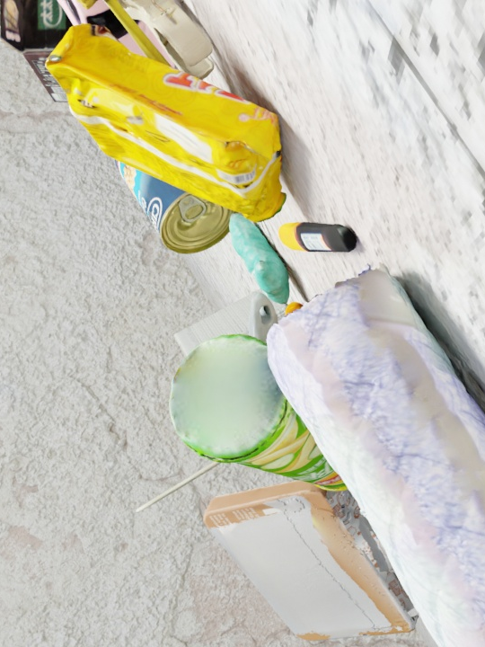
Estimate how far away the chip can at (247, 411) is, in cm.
53.6
